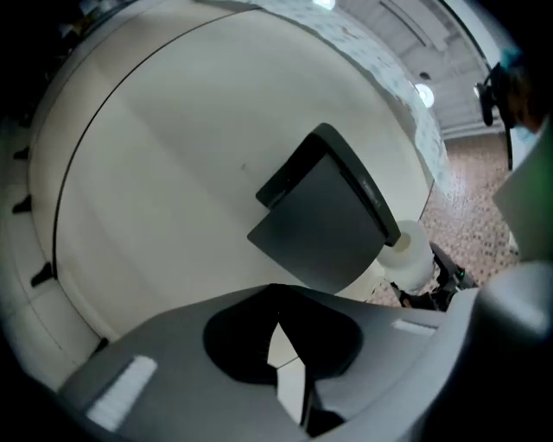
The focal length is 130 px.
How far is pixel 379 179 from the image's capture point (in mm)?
238

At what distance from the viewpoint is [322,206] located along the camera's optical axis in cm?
11.1

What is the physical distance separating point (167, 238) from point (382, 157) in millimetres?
462

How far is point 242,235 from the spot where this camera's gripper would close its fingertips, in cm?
11.3

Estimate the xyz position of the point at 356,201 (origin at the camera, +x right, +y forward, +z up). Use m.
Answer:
(0.077, 0.113, 0.019)

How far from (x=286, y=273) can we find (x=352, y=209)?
0.529 ft

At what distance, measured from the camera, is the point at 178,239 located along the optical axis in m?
0.181

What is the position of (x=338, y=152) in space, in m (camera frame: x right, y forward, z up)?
(0.053, 0.098, 0.059)

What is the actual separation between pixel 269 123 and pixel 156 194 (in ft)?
0.707

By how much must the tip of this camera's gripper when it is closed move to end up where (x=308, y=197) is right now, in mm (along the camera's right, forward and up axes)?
(20, -2, 74)

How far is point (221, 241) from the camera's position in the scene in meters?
0.195

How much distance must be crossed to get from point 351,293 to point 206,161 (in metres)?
0.420

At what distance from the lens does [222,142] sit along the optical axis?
17.4cm

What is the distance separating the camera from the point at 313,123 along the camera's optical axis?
7.64 inches

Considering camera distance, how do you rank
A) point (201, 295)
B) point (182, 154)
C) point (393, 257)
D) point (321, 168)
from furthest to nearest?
point (393, 257) → point (201, 295) → point (182, 154) → point (321, 168)

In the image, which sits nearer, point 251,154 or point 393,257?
point 251,154

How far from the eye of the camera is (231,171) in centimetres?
18.3

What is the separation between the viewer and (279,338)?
249 mm

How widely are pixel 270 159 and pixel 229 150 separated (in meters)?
0.064

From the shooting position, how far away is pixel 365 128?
0.216 metres

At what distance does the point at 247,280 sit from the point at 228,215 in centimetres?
11.7

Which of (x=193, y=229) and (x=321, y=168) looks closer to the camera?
(x=321, y=168)

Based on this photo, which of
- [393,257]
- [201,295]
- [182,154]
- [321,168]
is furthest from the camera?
[393,257]

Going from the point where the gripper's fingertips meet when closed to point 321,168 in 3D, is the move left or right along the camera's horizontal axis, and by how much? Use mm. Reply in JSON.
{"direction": "right", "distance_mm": 32}

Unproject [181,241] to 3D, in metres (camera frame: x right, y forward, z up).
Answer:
(-0.153, 0.182, -0.033)

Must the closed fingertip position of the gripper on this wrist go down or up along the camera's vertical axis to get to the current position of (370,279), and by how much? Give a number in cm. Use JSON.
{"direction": "down", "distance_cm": 10.7}

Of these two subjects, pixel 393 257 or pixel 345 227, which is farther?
pixel 393 257
